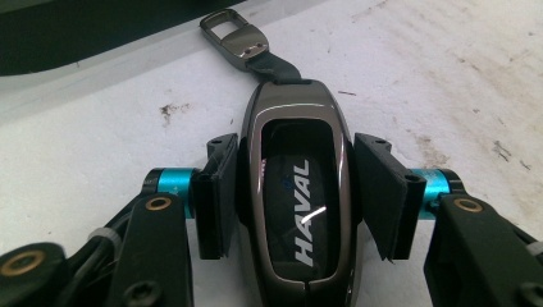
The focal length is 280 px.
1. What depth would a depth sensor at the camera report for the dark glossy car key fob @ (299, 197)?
87 millimeters.
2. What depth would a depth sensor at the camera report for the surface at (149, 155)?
116 millimeters.
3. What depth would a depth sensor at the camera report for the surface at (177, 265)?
50 millimeters.
